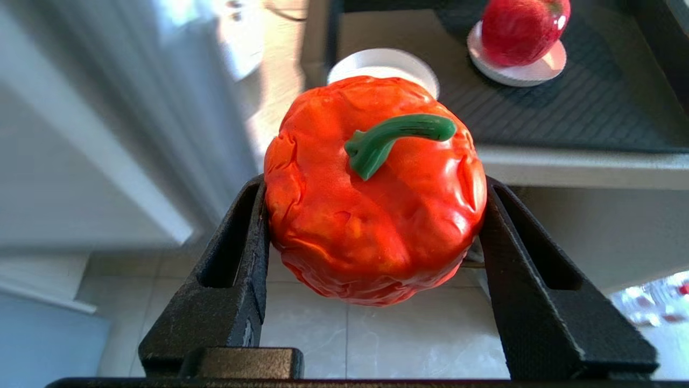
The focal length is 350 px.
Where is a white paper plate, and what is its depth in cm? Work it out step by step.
Location: (377, 62)
Edge pixels: (337, 63), (435, 76)
Size in pixels = sqrt((435 - 337)^2 + (76 - 63)^2) = 99 px
Actual size: about 9.4 cm
Distance = focal length * actual size / size in pixels = 350 * 9.4 / 99 = 33.2 cm
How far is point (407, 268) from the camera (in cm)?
8.8
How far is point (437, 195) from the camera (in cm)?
8.9
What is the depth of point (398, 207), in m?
0.090
